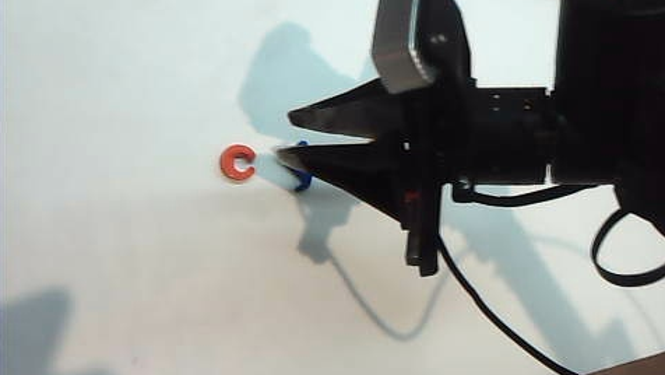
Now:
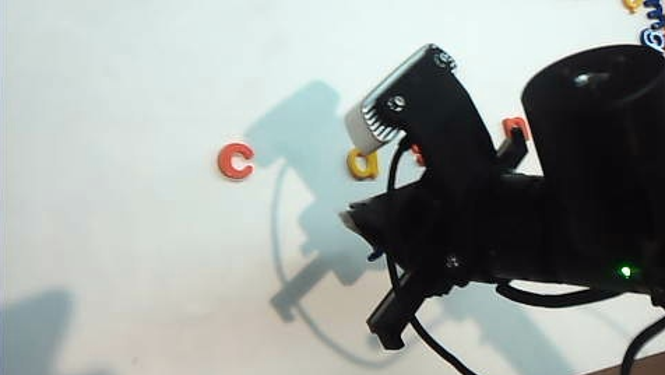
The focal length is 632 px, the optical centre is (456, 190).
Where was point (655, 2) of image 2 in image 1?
hidden
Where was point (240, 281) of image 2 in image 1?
[241, 282]
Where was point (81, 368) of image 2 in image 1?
[82, 369]
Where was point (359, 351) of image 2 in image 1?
[359, 353]
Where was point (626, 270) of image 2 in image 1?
moved
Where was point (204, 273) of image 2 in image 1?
[205, 274]
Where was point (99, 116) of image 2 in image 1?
[101, 117]
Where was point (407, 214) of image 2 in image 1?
moved
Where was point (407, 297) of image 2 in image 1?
moved
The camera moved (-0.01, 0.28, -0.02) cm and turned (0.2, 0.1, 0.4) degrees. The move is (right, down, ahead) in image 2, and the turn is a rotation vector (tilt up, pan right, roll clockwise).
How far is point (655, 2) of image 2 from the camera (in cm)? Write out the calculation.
In image 1: hidden, so can't triangulate
Depth ≈ 70.7 cm
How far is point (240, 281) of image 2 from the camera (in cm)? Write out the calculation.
In image 1: (241, 282)
Lens distortion: small
With the camera's turn undone = (241, 282) rotated by (-0.2, -0.1, -0.4) degrees = (240, 286)
Disparity in y = 286 - 281 = 5 px, too small to triangulate
Depth ≈ 41.8 cm
